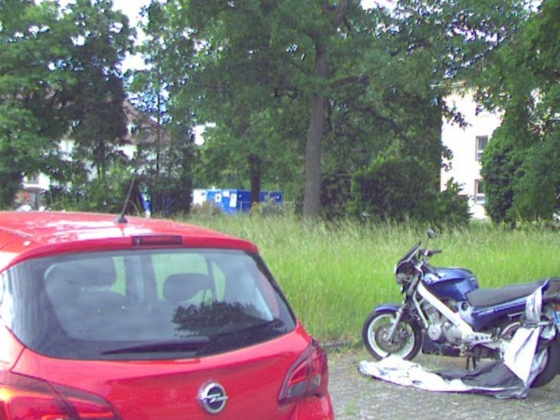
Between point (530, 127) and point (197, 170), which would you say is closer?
point (530, 127)

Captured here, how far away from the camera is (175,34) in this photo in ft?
89.4

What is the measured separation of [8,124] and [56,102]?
7.39 metres

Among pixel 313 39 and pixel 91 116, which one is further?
pixel 91 116

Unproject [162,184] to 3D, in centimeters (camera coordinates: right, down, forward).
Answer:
(-696, -145, 4895)

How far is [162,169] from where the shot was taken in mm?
51217

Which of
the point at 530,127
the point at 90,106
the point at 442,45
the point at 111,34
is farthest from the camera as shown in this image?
the point at 111,34

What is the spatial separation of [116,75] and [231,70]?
2719 centimetres

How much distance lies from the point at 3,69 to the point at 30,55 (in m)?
2.88

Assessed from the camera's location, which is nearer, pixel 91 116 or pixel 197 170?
pixel 91 116

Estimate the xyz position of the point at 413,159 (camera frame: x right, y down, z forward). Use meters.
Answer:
(5.48, -2.01, 34.62)

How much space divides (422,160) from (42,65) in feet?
81.5

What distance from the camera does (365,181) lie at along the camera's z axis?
121 feet

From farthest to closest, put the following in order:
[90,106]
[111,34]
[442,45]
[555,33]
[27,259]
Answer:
[111,34] → [90,106] → [555,33] → [442,45] → [27,259]

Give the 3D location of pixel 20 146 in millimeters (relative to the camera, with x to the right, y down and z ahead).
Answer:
(-14703, -3460, 46685)

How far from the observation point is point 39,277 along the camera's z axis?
10.8ft

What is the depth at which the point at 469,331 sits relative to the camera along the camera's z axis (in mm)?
7391

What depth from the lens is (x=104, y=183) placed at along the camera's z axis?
165ft

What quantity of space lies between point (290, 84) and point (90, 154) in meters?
24.0

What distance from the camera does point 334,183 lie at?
1519 inches

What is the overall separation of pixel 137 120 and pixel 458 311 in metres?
44.1

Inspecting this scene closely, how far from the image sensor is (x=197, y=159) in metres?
52.7

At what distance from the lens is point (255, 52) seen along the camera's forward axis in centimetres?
2828
